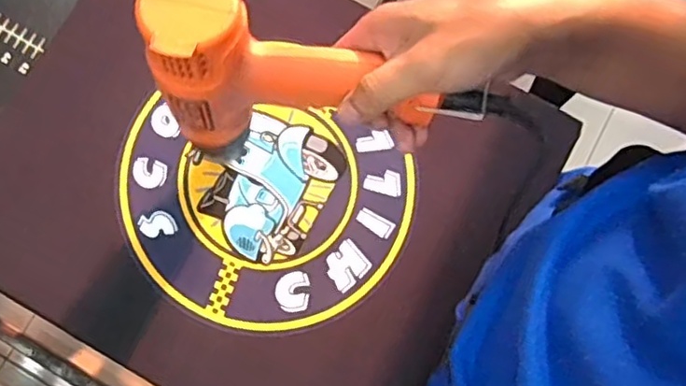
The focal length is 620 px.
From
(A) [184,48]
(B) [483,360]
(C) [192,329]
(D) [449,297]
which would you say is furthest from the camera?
(D) [449,297]

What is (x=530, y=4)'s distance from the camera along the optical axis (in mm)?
351

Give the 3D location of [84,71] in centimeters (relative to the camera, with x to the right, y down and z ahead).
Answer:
(-24.7, -11.6, 56.7)

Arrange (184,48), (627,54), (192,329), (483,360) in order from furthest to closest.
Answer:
(192,329) → (483,360) → (627,54) → (184,48)

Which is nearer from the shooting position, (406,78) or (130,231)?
(406,78)

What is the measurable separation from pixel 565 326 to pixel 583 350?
0.067ft

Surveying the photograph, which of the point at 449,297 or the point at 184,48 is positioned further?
the point at 449,297

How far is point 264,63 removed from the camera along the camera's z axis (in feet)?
1.267

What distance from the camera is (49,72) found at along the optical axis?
556 mm

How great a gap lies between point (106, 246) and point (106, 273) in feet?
0.081

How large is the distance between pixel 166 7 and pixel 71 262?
291mm

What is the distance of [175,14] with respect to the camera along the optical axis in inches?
13.50

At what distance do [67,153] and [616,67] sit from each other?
44.0 centimetres

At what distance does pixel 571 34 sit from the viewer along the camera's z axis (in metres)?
0.354

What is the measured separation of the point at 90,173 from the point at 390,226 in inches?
11.06

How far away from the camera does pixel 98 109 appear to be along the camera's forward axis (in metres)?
0.565

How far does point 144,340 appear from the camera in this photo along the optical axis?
1.682 feet

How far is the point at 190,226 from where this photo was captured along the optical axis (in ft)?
1.797

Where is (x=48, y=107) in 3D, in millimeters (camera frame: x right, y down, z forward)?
(-275, -80, 549)

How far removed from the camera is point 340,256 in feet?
1.851

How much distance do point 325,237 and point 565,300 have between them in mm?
237

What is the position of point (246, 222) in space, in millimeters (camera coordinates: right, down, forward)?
(-88, 27, 557)

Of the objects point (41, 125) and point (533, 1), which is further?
point (41, 125)
